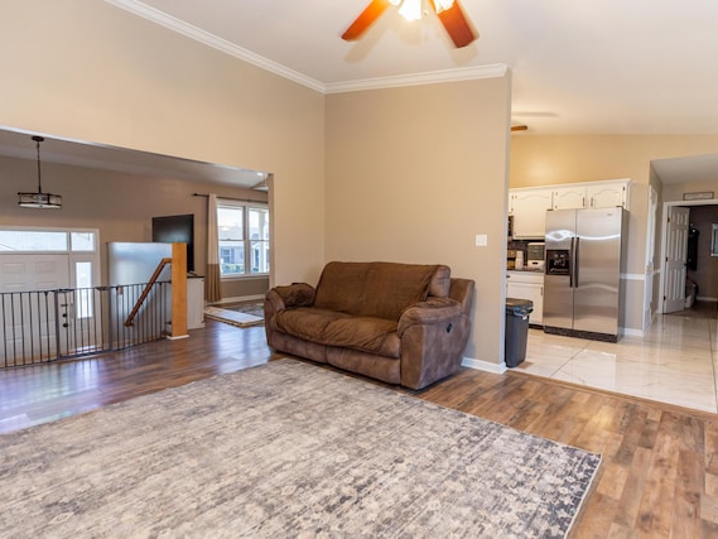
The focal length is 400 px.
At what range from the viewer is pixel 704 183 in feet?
22.6

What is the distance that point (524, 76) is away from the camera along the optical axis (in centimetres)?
393

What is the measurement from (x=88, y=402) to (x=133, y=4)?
3207mm

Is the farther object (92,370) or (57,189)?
(57,189)

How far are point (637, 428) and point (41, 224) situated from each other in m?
8.23

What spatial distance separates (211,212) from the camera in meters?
8.22

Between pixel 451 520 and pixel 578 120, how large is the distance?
16.9ft

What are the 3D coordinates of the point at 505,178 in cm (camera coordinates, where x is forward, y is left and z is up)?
(391, -144, 89)

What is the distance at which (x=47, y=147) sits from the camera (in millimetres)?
5651

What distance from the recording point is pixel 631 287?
5667 mm

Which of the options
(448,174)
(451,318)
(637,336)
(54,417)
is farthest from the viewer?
(637,336)

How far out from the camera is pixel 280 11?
3.17 metres

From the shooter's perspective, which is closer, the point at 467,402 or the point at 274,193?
the point at 467,402

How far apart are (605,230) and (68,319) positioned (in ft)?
28.0

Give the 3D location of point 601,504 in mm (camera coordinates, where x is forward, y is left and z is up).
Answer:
(1945, -1179, -1142)

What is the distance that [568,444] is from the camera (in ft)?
8.22

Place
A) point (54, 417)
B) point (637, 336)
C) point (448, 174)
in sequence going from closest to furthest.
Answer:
point (54, 417) → point (448, 174) → point (637, 336)

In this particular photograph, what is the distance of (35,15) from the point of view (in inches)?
112

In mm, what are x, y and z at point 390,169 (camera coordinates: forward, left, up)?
(4611, -365, 1154)

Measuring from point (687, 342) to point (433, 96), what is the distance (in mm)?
4592

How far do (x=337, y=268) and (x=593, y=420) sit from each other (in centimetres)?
288

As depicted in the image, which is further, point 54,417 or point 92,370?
point 92,370

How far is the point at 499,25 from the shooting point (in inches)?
120
